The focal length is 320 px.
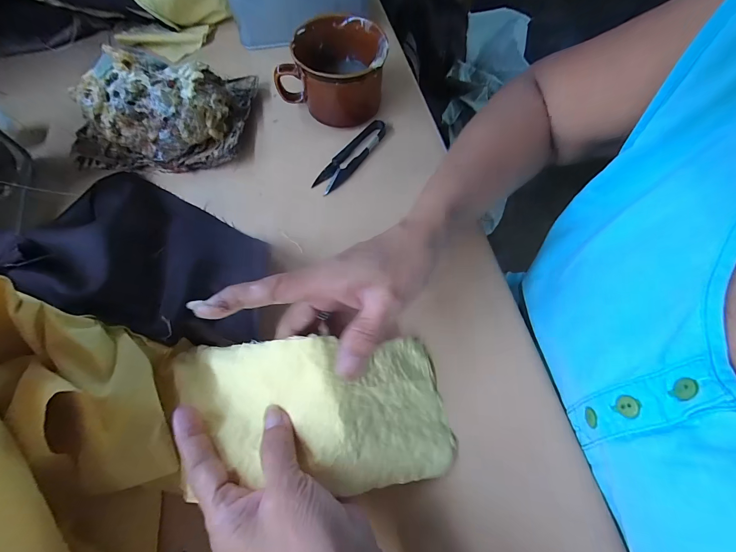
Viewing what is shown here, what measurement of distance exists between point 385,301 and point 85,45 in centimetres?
50.1

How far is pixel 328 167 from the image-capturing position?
31.4 centimetres

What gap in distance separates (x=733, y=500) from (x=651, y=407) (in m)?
0.04

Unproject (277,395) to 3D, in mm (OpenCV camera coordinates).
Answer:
(-55, 73, 198)

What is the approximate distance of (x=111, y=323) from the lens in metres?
0.21

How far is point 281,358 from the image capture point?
0.20 m

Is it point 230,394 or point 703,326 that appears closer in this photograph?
point 703,326

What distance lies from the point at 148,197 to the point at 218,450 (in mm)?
228

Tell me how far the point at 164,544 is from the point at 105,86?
348 mm

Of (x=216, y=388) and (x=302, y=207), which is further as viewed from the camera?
(x=302, y=207)

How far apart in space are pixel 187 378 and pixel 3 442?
83mm

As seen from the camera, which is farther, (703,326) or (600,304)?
(600,304)

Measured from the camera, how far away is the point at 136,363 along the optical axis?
204 millimetres

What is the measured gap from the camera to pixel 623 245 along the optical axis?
0.20 m

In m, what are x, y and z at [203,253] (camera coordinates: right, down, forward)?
(-0.133, -0.018, 0.261)

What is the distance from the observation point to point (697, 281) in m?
0.17

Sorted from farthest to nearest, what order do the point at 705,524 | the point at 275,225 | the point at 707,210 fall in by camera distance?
the point at 275,225 > the point at 707,210 > the point at 705,524

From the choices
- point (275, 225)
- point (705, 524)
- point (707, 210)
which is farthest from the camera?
point (275, 225)

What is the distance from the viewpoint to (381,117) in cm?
33.6

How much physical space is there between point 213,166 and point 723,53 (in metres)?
0.35

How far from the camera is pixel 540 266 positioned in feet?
0.92

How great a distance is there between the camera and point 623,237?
206 mm

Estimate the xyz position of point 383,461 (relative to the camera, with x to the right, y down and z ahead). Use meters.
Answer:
(0.009, 0.109, 0.191)
